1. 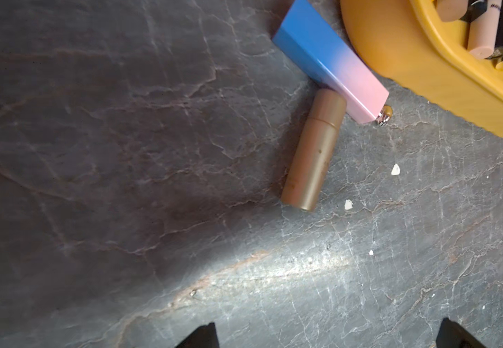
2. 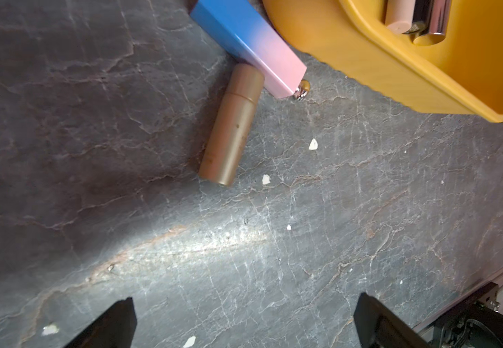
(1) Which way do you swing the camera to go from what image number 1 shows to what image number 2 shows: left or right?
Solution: right
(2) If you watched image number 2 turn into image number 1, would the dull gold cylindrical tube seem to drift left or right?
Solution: right
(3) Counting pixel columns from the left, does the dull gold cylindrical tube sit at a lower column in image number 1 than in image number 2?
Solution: no
